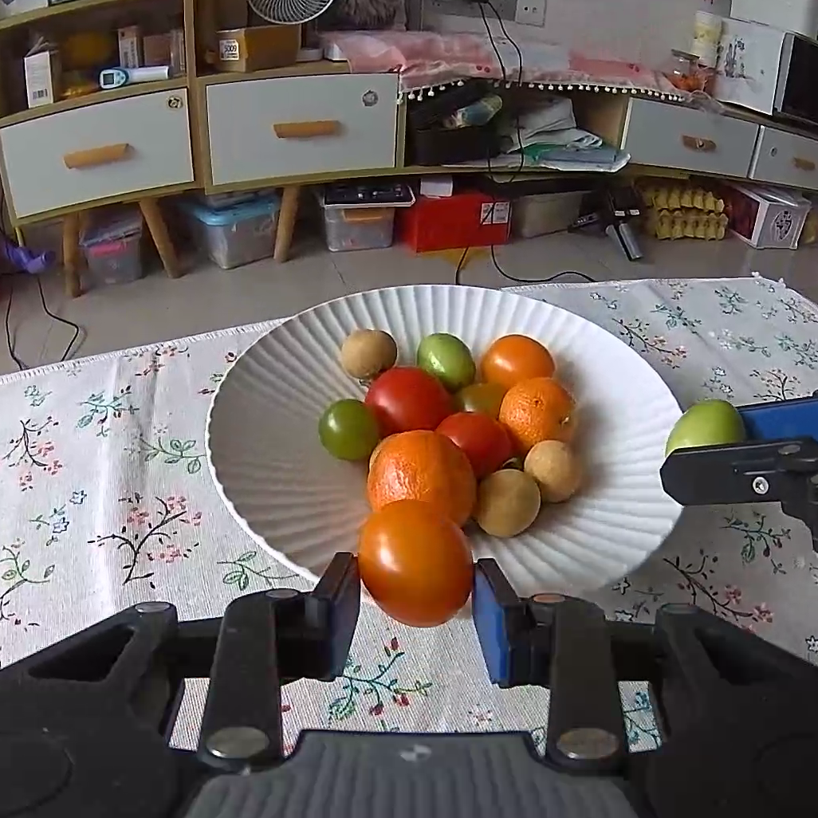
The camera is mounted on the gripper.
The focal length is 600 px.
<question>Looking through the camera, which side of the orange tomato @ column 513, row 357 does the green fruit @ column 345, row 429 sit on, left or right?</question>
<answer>Left.</answer>
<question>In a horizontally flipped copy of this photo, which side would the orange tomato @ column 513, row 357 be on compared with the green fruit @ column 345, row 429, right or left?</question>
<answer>Left.</answer>
